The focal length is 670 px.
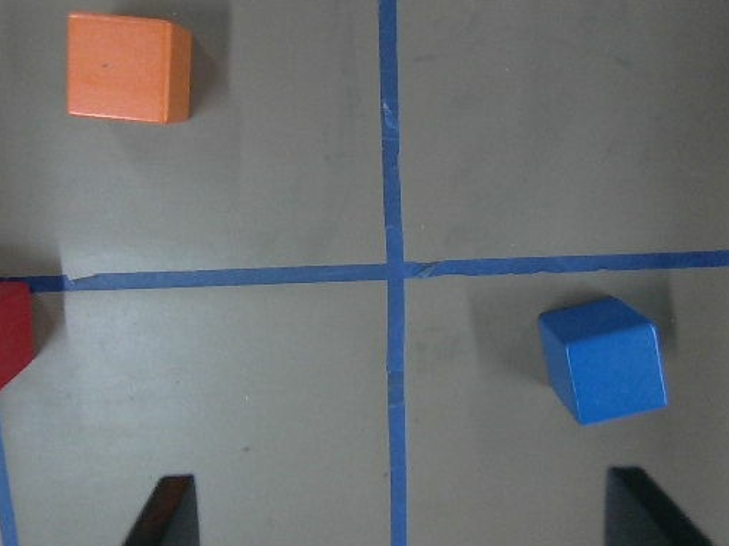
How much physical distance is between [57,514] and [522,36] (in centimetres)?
40.1

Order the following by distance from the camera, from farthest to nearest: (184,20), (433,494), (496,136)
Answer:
(433,494)
(496,136)
(184,20)

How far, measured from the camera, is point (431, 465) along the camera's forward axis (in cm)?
42.7

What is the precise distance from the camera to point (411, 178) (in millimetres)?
382

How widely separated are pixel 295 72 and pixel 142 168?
4.00 inches

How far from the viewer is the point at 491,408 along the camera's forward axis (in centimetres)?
42.0

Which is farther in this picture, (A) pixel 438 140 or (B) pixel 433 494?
(B) pixel 433 494

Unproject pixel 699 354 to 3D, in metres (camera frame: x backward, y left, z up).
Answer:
(-0.417, -0.204, -0.050)

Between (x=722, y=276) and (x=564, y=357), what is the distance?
122 millimetres

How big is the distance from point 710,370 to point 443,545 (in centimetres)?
20.0

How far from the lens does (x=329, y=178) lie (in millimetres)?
380

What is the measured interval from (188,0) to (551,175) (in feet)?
0.732

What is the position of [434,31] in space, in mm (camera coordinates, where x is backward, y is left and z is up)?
(-363, -38, 132)

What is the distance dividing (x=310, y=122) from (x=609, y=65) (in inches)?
6.65

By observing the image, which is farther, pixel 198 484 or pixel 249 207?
pixel 198 484

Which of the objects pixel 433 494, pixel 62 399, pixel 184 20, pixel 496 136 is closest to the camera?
pixel 184 20

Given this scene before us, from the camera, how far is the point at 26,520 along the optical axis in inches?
16.69

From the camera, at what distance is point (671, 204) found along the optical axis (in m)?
0.393

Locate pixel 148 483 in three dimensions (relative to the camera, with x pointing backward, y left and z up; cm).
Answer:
(-42.1, 13.5, -13.1)

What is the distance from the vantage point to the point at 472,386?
1.363 feet

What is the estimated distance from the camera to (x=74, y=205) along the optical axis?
0.377m

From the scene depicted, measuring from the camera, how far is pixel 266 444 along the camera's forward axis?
418 millimetres
